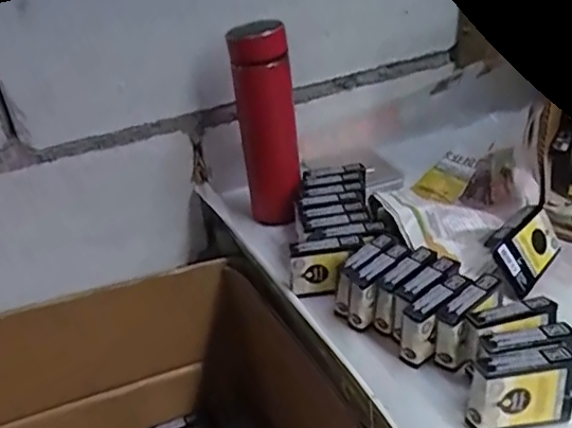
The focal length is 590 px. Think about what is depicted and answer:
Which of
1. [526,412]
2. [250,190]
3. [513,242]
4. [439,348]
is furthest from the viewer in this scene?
[250,190]

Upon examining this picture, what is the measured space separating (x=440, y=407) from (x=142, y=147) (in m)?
0.485

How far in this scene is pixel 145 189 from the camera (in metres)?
0.795

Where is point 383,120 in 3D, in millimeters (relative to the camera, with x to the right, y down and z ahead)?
(149, -143, 901)

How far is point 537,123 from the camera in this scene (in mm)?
651

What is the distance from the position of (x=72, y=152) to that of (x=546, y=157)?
0.552m

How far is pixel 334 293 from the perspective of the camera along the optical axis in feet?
1.936

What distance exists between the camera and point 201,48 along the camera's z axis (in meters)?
0.862

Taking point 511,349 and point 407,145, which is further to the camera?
point 407,145

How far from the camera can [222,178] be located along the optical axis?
823 millimetres

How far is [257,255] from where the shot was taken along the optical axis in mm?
659

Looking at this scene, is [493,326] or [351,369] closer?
[493,326]

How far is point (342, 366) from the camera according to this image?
0.528 m

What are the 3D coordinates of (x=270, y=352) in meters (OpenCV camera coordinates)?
(-0.019, 0.167, 0.717)

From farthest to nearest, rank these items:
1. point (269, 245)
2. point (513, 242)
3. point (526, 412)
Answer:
1. point (269, 245)
2. point (513, 242)
3. point (526, 412)

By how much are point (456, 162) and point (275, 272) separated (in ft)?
1.054

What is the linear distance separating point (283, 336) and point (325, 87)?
0.361m

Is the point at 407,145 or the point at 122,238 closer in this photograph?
the point at 122,238

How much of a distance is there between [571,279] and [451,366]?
0.191m

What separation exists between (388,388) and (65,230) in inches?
19.46

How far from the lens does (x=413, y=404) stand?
0.479m

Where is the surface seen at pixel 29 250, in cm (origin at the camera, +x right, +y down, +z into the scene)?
(-33.1, 4.7, 76.2)

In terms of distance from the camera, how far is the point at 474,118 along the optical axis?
0.960m
